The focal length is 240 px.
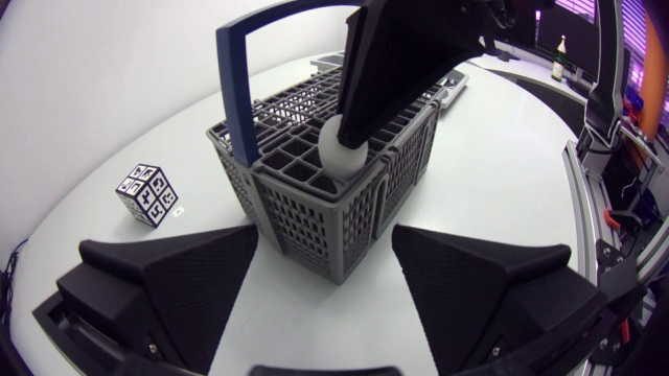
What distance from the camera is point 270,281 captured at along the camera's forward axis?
206mm

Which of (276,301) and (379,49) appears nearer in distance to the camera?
(379,49)

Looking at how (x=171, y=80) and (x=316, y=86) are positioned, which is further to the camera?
(x=171, y=80)

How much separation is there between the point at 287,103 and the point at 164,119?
0.53 m

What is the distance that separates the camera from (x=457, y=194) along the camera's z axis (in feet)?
0.88

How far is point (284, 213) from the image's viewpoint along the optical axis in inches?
6.39

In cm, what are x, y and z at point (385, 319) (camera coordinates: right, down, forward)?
(5.2, 12.8, 17.0)

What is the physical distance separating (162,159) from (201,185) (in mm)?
153

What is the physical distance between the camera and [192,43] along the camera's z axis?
512 mm

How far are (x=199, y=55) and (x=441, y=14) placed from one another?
67.1 cm

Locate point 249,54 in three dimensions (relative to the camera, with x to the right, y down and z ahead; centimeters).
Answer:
(-24.5, -37.7, 68.1)

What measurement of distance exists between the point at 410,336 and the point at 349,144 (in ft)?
0.55

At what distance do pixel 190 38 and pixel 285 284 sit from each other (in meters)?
0.65

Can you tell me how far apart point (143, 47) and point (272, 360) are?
0.67m

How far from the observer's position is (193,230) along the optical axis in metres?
0.26

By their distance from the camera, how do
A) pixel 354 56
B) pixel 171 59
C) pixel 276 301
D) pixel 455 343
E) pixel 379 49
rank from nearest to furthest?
pixel 455 343 < pixel 379 49 < pixel 354 56 < pixel 276 301 < pixel 171 59

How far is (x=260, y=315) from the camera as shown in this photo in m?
0.18

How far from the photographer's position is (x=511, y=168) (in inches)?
11.61

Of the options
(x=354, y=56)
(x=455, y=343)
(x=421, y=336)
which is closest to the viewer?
(x=455, y=343)

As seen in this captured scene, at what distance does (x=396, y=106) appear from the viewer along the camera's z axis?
0.11 metres

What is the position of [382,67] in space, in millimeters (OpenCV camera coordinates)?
(25, -45, 95)

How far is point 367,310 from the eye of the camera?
7.00 inches

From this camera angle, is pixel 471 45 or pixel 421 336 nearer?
pixel 471 45
